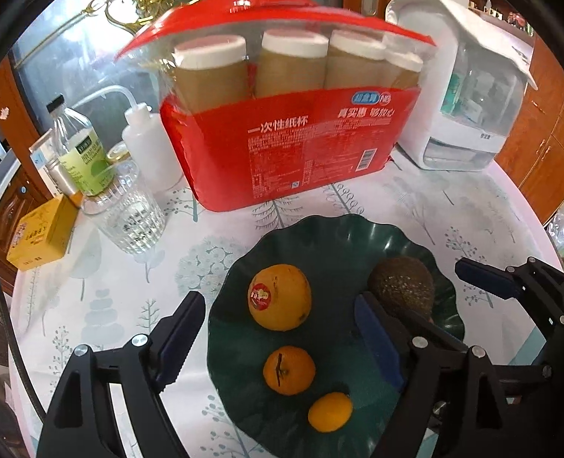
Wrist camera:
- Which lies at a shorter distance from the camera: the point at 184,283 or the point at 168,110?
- The point at 168,110.
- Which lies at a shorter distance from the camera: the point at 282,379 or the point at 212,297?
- The point at 282,379.
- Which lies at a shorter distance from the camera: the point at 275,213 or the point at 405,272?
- The point at 405,272.
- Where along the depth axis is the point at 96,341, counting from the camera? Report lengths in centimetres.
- 16.9 centimeters.
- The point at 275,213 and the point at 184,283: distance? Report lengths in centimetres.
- 13.2 centimeters.
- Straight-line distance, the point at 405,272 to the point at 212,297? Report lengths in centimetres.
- 17.6 centimeters.
